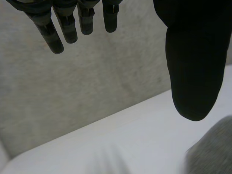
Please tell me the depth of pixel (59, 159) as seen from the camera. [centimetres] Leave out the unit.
47.0
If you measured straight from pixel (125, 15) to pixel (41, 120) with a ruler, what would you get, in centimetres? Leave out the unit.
62.1
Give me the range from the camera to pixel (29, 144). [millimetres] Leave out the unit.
643
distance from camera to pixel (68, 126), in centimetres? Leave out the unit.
67.6
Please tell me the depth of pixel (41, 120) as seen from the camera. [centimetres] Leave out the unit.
64.6
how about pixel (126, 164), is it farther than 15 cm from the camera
yes
